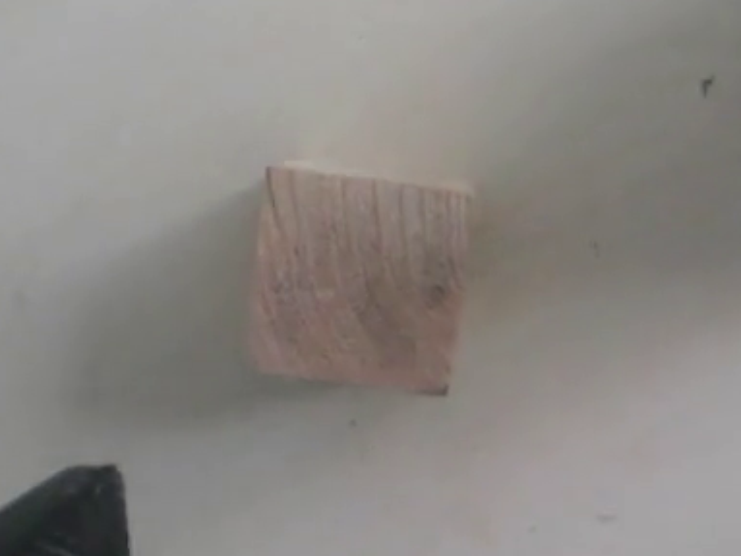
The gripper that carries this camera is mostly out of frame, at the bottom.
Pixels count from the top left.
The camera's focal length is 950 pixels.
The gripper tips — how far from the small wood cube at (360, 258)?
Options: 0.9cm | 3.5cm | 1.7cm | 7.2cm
7.2cm
